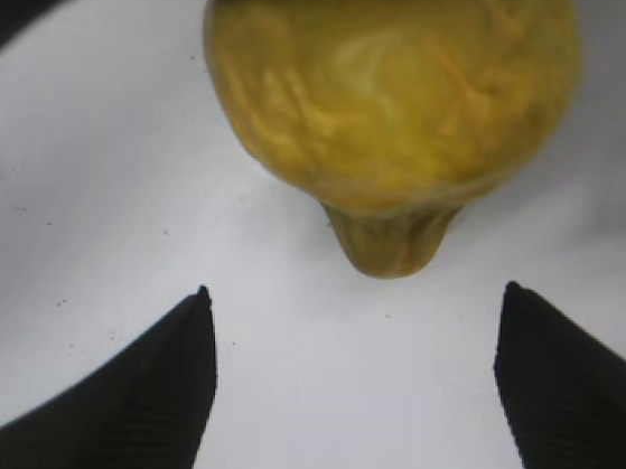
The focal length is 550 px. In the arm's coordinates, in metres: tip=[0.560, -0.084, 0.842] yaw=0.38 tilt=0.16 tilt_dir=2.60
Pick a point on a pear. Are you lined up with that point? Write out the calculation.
Pear: pixel (392, 111)
Where the gripper would land: (362, 284)
Gap right in the image ~ 0.007 m
Gap up in the image ~ 0.049 m
Image right, in the arm's axes = (cos(yaw), sin(yaw)) = (cos(0.38), sin(0.38)) = (0.929, 0.371)
Image up, in the arm's axes = (-sin(yaw), cos(yaw)) = (-0.371, 0.929)
Move = gap right * image right + gap up * image up = 0.007 * (0.929, 0.371) + 0.049 * (-0.371, 0.929) = (-0.012, 0.048) m
New position = tip + move = (0.560, -0.084) + (-0.012, 0.048) = (0.548, -0.036) m
Distance to move = sqrt((-0.012)**2 + 0.048**2) = 0.049 m
Lined up (within 0.02 m)? 0.049 >= 0.02, so no
